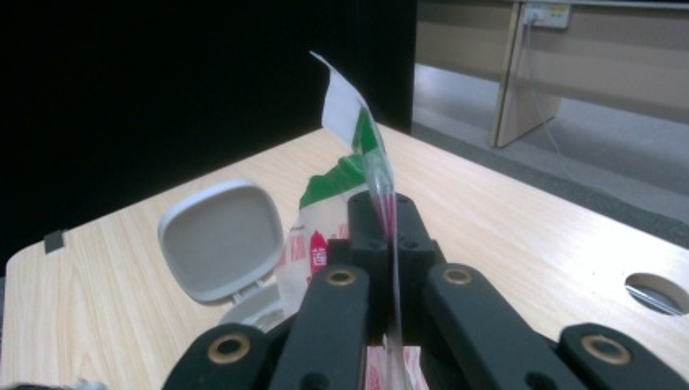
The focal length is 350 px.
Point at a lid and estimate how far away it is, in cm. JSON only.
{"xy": [221, 228], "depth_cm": 22.1}
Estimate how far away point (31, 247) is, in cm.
46.7
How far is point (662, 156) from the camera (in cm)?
161.0
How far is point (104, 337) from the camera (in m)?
0.34
